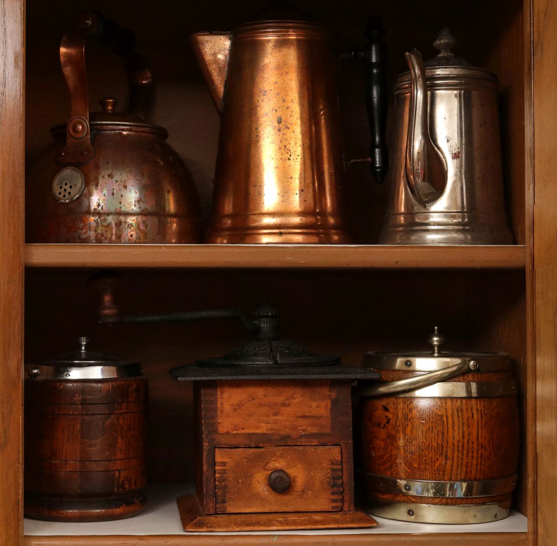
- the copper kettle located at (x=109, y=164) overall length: 224 millimeters
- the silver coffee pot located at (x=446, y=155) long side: 215 millimeters
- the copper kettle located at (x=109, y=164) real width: 147 millimeters
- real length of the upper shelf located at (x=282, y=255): 468 millimeters
